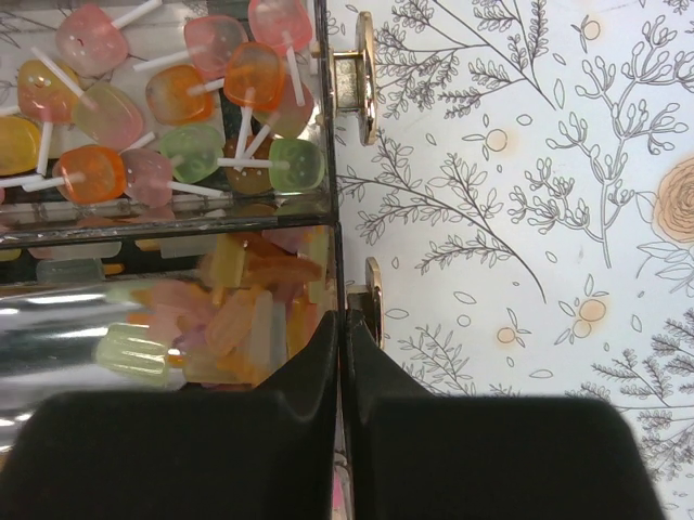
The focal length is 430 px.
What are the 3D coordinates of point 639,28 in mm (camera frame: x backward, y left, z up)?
(-168, -117, 94)

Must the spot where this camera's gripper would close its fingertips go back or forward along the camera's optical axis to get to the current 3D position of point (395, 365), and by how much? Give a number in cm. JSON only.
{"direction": "back", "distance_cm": 5.4}

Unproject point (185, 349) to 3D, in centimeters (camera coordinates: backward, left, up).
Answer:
(-16.9, 6.4, -3.4)

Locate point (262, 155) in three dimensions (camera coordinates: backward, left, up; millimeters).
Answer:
(-164, 33, 42)

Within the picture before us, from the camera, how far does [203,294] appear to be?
0.167 m

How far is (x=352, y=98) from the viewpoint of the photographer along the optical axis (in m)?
0.137

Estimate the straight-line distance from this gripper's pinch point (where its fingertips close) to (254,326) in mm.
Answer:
39

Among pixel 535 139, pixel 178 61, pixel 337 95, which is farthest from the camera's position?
pixel 535 139

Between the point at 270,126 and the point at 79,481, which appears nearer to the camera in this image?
the point at 79,481

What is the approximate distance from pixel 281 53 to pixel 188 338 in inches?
4.49

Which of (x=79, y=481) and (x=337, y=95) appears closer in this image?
(x=79, y=481)

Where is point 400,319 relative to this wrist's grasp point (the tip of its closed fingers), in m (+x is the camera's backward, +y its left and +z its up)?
(-0.047, -0.026, -0.006)

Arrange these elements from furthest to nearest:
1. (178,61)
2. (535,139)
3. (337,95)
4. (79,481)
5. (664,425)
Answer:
(664,425), (535,139), (178,61), (337,95), (79,481)

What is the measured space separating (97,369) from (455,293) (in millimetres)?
154

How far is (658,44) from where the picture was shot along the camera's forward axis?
0.558 feet

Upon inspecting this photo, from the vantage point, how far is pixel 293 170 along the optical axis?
165 millimetres

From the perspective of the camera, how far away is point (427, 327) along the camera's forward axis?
198mm

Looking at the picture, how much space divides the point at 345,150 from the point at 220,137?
4.9 centimetres

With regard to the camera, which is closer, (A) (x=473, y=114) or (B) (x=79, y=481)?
(B) (x=79, y=481)

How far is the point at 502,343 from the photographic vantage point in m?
0.202

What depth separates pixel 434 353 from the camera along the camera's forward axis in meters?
0.202

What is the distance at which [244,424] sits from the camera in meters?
0.033

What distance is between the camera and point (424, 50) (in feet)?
0.546

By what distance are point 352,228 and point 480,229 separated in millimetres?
56

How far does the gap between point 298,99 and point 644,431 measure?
9.33 inches

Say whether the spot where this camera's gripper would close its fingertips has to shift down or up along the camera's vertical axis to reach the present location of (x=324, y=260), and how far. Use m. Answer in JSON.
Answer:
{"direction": "up", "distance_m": 0.021}
